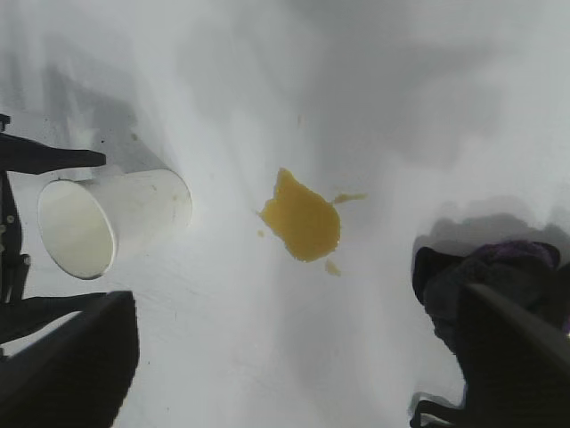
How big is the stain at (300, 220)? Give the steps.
True size ≈ 5.1 cm
Edges: (272, 199), (335, 247)
Size in pixels = √((335 - 272)² + (247 - 199)²) = 79 px
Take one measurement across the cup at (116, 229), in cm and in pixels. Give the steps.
True size ≈ 5.3 cm
Edges: (111, 176), (120, 259)
Size in pixels = √((120 - 111)² + (259 - 176)²) = 83 px
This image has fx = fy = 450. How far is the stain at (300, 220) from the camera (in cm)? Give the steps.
Distance = focal length × true size / size in pixels = 450 × 5.1 / 79 = 29.1 cm
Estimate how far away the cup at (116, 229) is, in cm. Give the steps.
Distance = focal length × true size / size in pixels = 450 × 5.3 / 83 = 28.7 cm
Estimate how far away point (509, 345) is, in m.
0.096
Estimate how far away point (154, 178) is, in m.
0.316
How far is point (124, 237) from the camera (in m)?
0.275
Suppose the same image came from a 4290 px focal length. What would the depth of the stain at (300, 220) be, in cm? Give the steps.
Distance = focal length × true size / size in pixels = 4290 × 5.1 / 79 = 276.9 cm
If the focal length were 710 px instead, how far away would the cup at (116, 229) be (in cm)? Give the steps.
Distance = focal length × true size / size in pixels = 710 × 5.3 / 83 = 45.3 cm
